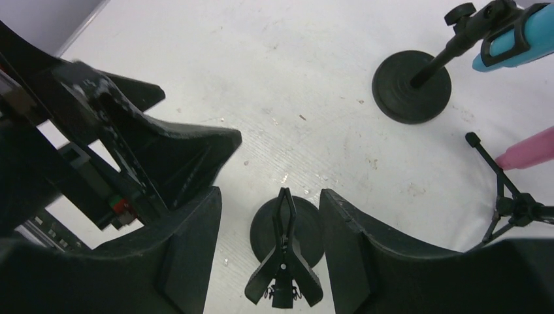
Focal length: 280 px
Seen from the camera, the point at (211,140) lies at a depth of 17.1 centimeters.
The point at (439,299) sits 4.7 centimeters from the camera.
The distance of the point at (505,86) from the point at (138,194) is about 52.8 centimeters.
From the viewpoint of this photo, the point at (141,173) is 11.9 centimeters away.
The range from the camera to the point at (505,86) is 42.9 centimeters.
The distance from the point at (467,169) to the point at (211,140) is 40.2 centimeters.
Between the point at (467,169) and the point at (138,194), the greater distance from the camera belongs to the point at (467,169).
The vector from the point at (439,299) to the point at (141,173) has a length of 11.2 centimeters.
